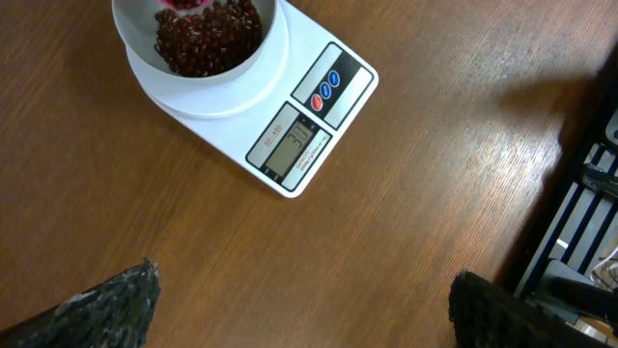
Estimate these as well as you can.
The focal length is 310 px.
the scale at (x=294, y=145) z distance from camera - 29.7 cm
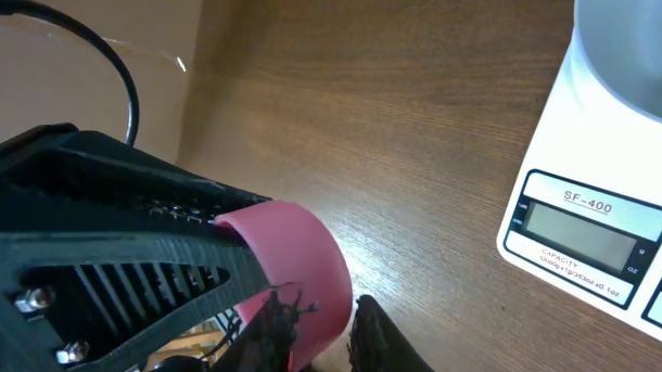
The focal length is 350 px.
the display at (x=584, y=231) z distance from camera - 19.5 cm
